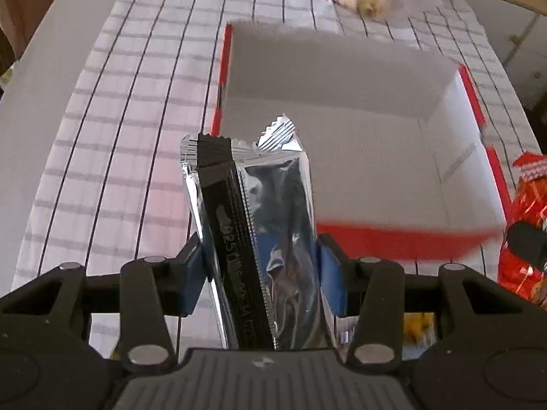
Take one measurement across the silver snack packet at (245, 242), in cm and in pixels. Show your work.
Physical span ≈ 4.0 cm
Edge pixels: (204, 250), (314, 230)
Span in pixels = √((314 - 204)² + (250 - 230)²) = 112 px
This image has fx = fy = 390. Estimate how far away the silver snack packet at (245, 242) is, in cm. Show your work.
Distance from the camera = focal length × physical span / span in pixels = 390 × 4.0 / 112 = 13.9 cm
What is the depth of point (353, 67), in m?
0.418
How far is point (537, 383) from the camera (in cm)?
4.3
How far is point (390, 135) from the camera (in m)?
0.457
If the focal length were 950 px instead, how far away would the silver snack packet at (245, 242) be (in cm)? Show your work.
Distance from the camera = focal length × physical span / span in pixels = 950 × 4.0 / 112 = 33.9 cm
